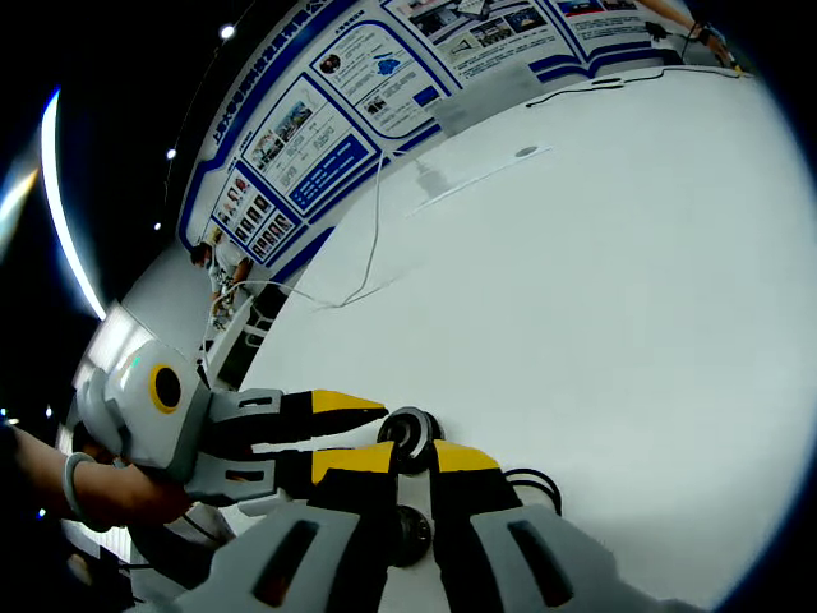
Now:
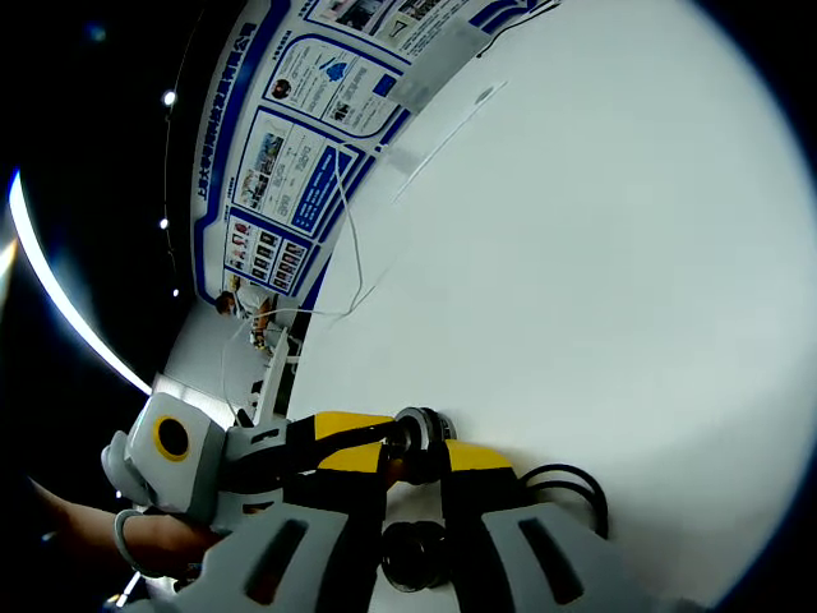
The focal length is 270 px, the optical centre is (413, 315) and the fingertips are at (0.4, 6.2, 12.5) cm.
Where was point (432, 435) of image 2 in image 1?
[430, 435]
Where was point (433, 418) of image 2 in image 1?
[431, 419]
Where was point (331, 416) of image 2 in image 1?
[327, 394]
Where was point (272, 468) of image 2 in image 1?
[259, 435]
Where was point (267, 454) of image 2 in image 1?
[255, 420]
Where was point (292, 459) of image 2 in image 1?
[282, 429]
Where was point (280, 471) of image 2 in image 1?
[265, 439]
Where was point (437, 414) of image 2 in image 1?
[431, 415]
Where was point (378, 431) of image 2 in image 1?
[371, 415]
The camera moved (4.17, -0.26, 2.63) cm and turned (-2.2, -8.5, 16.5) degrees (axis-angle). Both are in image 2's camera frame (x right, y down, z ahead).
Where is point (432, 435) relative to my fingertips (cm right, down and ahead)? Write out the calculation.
Same point in image 1: (430, 435)
Lens distortion: small
Corrected for the turn = (430, 435) rotated by (2.2, 8.5, -16.5) degrees = (503, 411)
Disparity in x = 503 - 432 = 71 px
Pixels from centre = 503 - 413 = 90 px
Depth = (focal length · move right - pixels from centre · move ahead) / disparity = (270 · 4.17 - 90 · 2.63) / 71 = (1125.9 - 236.7) / 71 = 889.2 / 71 = 12.5 cm
Right of the camera ≈ 0.9 cm
Down from the camera ≈ 6.0 cm
Offset = (right, down, depth) - fingertips = (0.9, 6.0, 12.5) - (0.4, 6.2, 12.5) = (0.5, -0.2, 0.0) cm
Between the fingers? yes
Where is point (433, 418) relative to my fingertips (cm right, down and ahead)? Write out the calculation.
Same point in image 1: (431, 419)
Lens distortion: small
Corrected for the turn = (431, 419) rotated by (2.2, 8.5, -16.5) degrees = (499, 395)
Disparity in x = 499 - 433 = 66 px
Pixels from centre = 499 - 413 = 86 px
Depth = (focal length · move right - pixels from centre · move ahead) / disparity = (270 · 4.17 - 86 · 2.63) / 66 = (1125.9 - 226.18) / 66 = 899.72 / 66 = 13.6 cm
Right of the camera ≈ 1.1 cm
Down from the camera ≈ 5.5 cm
Offset = (right, down, depth) - fingertips = (1.1, 5.5, 13.6) - (0.4, 6.2, 12.5) = (0.7, -0.7, 1.1) cm
Between the fingers? maybe
